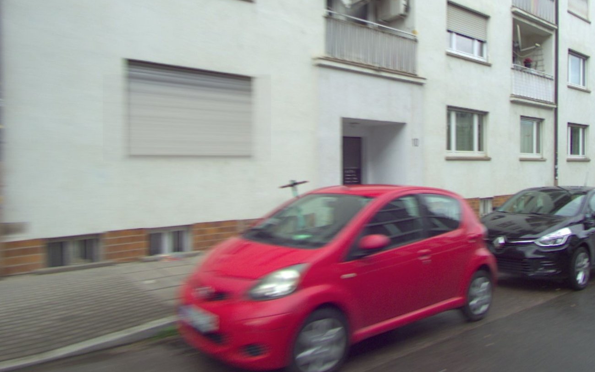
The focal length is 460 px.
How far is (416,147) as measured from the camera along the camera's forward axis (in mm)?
11149

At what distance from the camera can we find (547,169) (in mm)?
15570

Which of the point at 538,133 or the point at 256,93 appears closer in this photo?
the point at 256,93

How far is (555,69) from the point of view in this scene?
15798 mm

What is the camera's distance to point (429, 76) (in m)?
11.5

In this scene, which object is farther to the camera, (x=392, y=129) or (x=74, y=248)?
(x=392, y=129)

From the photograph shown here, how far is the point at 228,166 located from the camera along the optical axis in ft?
26.6

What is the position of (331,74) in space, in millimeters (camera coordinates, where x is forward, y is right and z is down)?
(9422, 716, -2244)

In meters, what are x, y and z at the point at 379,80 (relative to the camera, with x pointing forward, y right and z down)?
(10.30, 1.90, -2.32)

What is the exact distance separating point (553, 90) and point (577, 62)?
359cm

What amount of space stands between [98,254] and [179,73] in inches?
119

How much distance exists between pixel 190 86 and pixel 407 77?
5.47 meters

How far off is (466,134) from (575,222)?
287 inches

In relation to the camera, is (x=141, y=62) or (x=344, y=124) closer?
(x=141, y=62)

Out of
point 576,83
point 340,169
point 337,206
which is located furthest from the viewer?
point 576,83

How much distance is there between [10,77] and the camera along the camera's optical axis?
6.17m

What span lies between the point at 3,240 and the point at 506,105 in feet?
43.5

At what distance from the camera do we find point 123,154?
7051mm

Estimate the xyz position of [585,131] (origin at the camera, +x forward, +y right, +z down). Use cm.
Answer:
(1783, 1173, -214)

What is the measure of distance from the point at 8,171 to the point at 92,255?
5.13 feet

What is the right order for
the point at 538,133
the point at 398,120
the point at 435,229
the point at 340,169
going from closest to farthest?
the point at 435,229
the point at 340,169
the point at 398,120
the point at 538,133

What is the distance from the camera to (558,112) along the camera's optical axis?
16.0 meters

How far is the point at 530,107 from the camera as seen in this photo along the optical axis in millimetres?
14746
